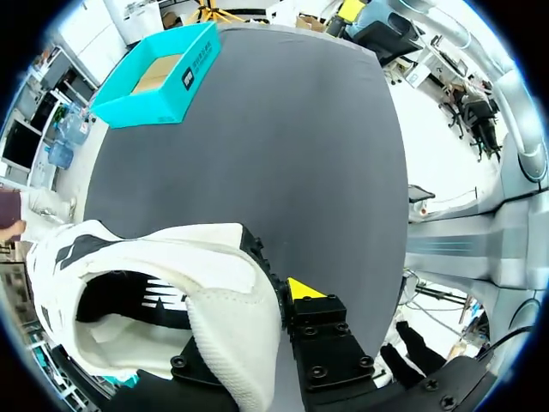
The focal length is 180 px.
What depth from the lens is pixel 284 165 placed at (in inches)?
15.81

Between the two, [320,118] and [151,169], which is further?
[320,118]

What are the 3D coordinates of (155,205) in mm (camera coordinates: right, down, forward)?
(-277, -11, 364)

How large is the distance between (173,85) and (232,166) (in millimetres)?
253

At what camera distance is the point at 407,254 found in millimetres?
658

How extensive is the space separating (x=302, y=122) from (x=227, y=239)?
40.6cm

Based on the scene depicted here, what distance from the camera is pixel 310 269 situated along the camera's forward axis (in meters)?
0.378

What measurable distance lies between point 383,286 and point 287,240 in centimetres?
29.4

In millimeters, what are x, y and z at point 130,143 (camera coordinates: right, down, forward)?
(-410, -192, 376)

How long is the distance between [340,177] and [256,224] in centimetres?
22.7

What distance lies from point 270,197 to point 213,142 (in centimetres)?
19.4

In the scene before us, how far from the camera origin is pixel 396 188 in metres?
0.424

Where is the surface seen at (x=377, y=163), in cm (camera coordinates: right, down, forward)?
(28.7, -12.9, 42.7)

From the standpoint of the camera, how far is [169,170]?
1.237 ft

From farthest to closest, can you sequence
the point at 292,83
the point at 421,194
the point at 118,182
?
the point at 421,194 > the point at 292,83 > the point at 118,182

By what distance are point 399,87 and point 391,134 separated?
6.895 feet

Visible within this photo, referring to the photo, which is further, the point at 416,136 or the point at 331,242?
the point at 416,136

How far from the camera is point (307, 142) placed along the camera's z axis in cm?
41.5

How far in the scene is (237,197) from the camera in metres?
0.383

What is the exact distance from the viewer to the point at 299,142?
41.3cm

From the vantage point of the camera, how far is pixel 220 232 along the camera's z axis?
0.392ft

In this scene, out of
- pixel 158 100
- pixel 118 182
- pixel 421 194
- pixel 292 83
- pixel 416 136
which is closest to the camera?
pixel 158 100

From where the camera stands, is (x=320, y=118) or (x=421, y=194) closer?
(x=320, y=118)
